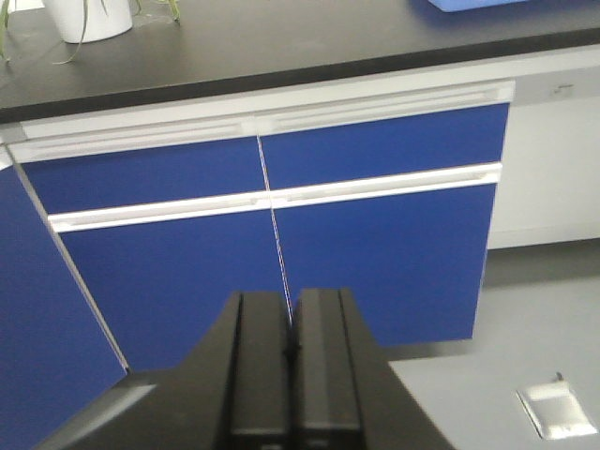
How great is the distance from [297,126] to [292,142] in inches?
1.23

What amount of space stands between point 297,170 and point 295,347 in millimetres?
661

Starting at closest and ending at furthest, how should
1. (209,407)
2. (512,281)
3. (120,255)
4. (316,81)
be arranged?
(209,407) < (316,81) < (120,255) < (512,281)

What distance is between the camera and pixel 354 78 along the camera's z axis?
2.117ft

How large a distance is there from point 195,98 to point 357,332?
23.79 inches

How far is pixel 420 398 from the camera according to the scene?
3.405ft

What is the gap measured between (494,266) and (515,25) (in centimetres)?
80.9

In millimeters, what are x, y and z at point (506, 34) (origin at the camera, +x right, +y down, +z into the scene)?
(293, -234, 630)

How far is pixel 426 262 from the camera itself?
2.872 feet

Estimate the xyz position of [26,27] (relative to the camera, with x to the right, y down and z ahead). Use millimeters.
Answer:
(-593, -403, 1041)

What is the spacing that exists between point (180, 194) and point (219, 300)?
10.29 inches

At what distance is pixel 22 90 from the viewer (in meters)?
0.71

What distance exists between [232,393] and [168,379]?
11 mm

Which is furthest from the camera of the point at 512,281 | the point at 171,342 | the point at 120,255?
the point at 512,281

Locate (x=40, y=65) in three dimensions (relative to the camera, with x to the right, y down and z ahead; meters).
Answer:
(-0.430, -0.244, 0.799)

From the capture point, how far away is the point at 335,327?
0.10m

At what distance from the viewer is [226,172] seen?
2.475 feet

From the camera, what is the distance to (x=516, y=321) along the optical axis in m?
1.15

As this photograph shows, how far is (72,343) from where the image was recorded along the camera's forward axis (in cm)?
93.5

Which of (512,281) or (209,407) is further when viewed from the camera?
(512,281)

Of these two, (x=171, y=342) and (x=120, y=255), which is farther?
(x=171, y=342)

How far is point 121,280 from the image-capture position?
89.1 cm

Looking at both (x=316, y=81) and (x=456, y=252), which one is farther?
(x=456, y=252)
